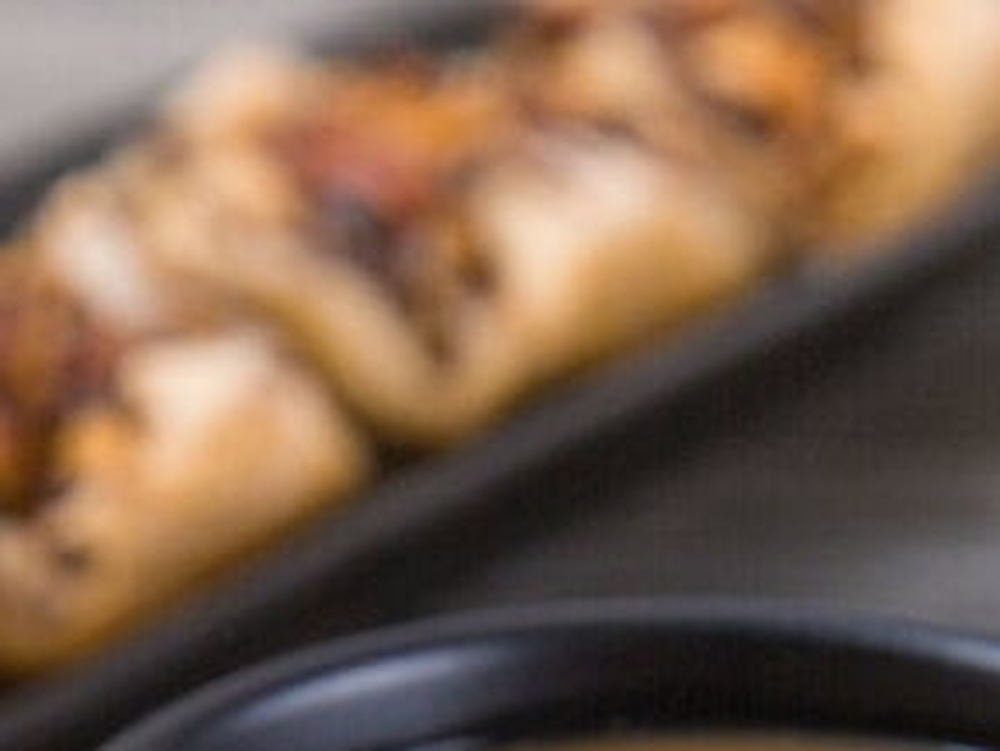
- the pastry near <403, 233> depth value (mm): 633
- pixel <299, 271> depth value (mm): 618
- pixel <621, 714> depth value (mm): 421
- pixel <998, 378> depth value (mm): 686
- pixel <711, 25> depth value (mm): 715
- Euclidean distance the pastry near <403, 233> to pixel <299, 271> (mm): 19
